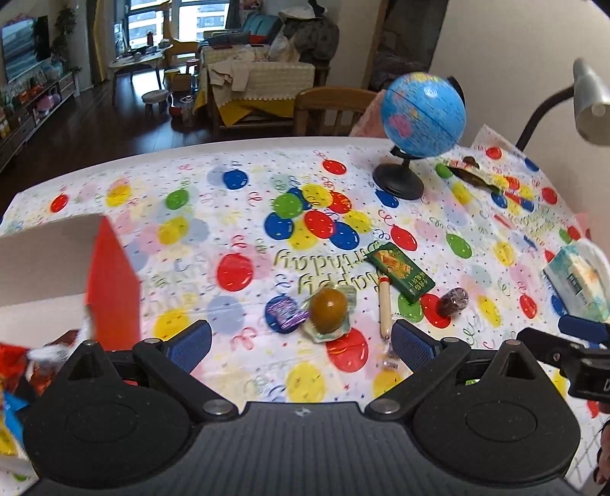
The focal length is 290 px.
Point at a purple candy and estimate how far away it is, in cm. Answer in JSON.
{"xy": [284, 311], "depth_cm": 29.4}
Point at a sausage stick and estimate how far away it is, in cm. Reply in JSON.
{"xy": [384, 307], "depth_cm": 30.7}
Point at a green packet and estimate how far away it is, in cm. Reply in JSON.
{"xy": [400, 273], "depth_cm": 33.2}
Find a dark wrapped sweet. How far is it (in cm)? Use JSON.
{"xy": [454, 301], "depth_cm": 29.6}
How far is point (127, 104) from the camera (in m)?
2.39
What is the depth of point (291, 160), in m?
0.48
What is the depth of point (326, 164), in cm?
49.2
